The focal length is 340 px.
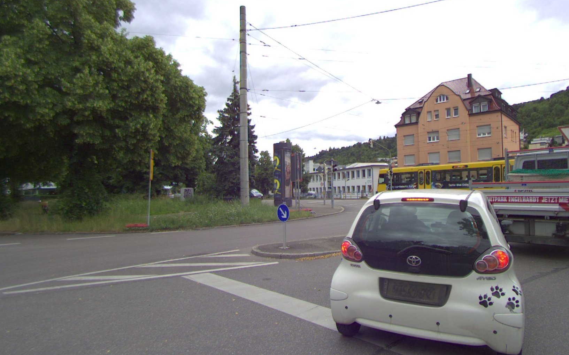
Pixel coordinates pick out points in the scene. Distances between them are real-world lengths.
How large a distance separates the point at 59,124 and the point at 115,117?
8.03ft

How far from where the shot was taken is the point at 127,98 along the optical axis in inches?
615

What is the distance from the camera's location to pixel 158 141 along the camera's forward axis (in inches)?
752

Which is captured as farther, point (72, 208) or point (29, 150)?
point (29, 150)

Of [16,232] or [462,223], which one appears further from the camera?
[16,232]

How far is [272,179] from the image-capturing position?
88.3 ft

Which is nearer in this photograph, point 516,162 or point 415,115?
point 516,162

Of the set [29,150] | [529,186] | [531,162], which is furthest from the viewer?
[29,150]

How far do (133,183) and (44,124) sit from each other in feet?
74.1

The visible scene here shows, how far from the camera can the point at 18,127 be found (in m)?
16.6

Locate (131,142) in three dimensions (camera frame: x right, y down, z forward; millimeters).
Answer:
(-7340, -1617, 16820)

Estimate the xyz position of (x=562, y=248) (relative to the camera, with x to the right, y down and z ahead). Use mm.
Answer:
(5459, 1349, 6525)

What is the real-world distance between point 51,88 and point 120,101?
2.64 meters

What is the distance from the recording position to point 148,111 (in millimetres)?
15391

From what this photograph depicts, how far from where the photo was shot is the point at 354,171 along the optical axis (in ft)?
250

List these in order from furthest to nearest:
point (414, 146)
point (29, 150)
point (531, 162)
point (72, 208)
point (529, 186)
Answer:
point (414, 146) → point (29, 150) → point (72, 208) → point (531, 162) → point (529, 186)

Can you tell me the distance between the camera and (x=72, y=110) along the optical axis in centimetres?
1589

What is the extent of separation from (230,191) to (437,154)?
35.1 m

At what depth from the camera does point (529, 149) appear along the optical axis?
8.91 m

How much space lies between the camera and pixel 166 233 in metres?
12.8

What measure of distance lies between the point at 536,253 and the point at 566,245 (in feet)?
4.31

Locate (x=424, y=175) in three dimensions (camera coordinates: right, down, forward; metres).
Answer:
(14.77, -0.19, 35.62)

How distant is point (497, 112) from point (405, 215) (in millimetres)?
52548
